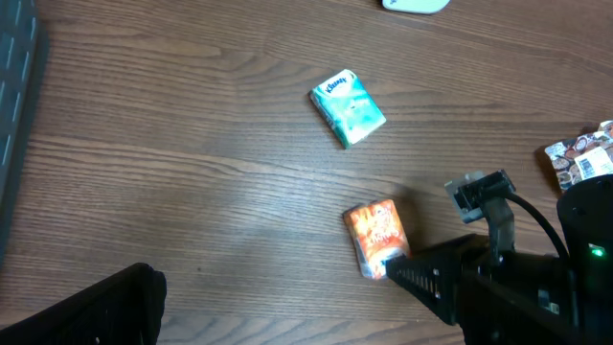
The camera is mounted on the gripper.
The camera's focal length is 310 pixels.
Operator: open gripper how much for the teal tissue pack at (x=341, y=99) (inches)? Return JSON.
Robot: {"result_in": 2.2}
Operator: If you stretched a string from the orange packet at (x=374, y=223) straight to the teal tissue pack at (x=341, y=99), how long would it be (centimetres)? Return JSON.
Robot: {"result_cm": 13.8}
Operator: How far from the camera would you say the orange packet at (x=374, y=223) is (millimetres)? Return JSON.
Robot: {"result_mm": 328}
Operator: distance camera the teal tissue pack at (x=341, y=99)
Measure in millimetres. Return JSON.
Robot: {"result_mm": 337}
